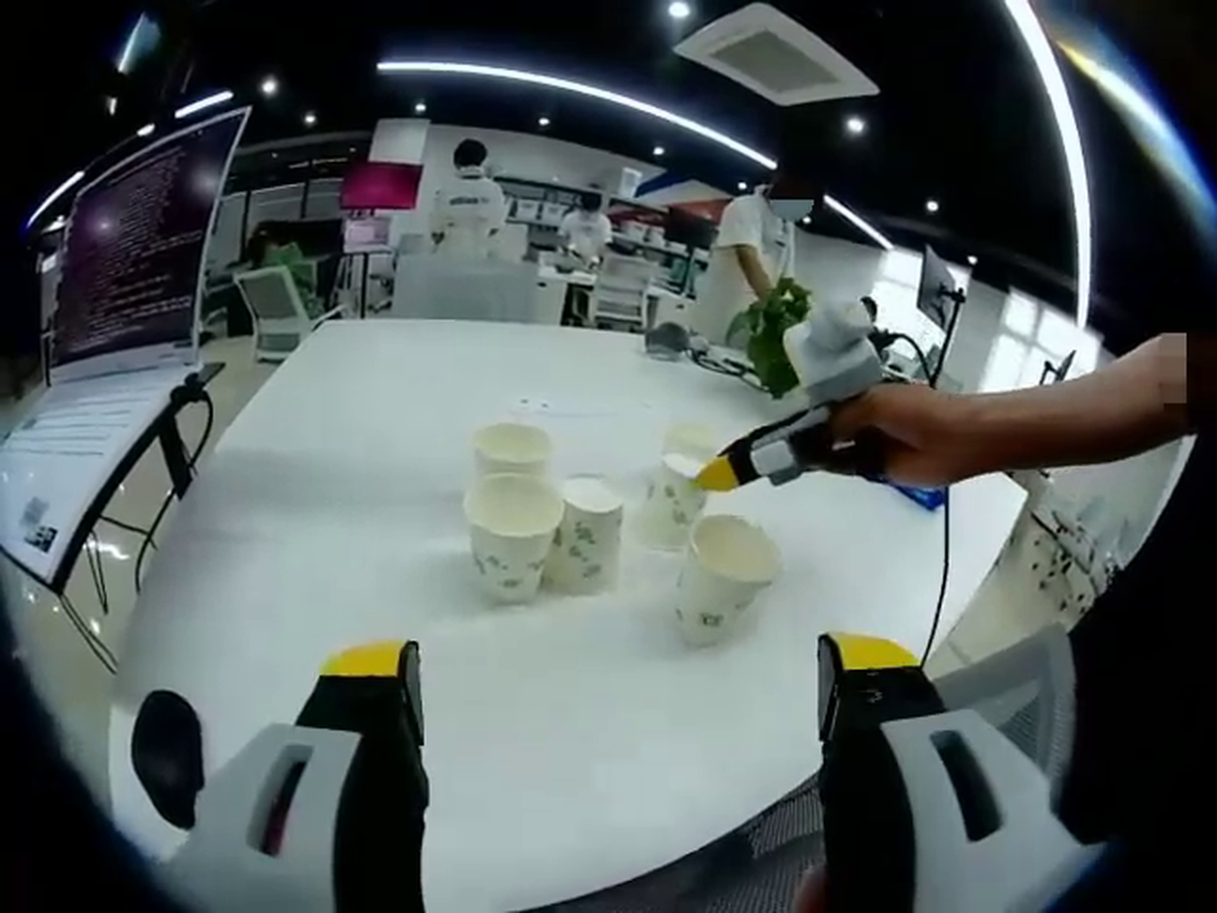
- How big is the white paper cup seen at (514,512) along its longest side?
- approx. 0.099 metres
